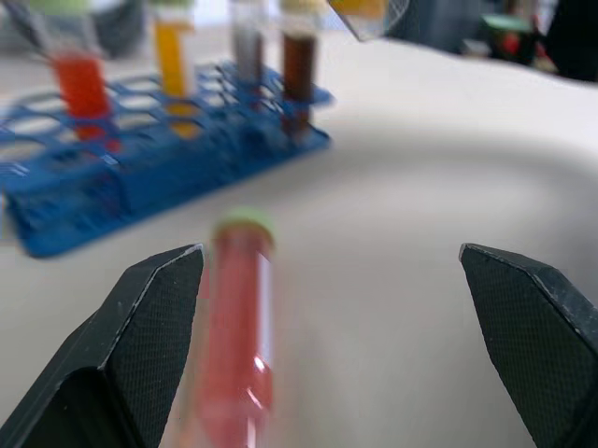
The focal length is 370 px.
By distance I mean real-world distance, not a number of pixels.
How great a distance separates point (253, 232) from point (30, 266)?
0.398 feet

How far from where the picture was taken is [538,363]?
6.9 cm

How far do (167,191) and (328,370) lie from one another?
153 millimetres

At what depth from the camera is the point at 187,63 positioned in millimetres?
279

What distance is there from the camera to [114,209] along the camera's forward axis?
0.740 ft

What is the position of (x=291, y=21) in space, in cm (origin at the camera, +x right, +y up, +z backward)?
(-0.6, 14.6, -26.2)

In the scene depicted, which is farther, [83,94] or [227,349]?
[83,94]

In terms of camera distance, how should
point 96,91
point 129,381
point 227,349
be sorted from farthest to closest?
1. point 96,91
2. point 227,349
3. point 129,381

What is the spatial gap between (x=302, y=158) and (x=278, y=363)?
19.6 cm

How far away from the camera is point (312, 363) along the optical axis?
15.7cm

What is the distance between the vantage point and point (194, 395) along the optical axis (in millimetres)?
143

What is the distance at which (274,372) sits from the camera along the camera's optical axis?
0.153 m

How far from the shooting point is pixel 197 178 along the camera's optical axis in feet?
0.824

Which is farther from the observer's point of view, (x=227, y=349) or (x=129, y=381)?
(x=227, y=349)

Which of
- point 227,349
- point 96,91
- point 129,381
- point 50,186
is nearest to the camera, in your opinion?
point 129,381

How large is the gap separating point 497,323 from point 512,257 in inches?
0.61

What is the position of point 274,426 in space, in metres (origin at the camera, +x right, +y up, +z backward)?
(-0.009, -0.074, -0.136)

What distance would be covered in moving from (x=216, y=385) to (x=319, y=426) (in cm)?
4.1

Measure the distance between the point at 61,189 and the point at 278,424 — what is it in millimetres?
168

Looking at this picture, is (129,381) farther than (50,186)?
No

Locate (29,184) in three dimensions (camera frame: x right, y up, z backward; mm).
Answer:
(-142, 22, -193)

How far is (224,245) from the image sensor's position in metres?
0.187

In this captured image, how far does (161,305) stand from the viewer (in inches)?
2.87
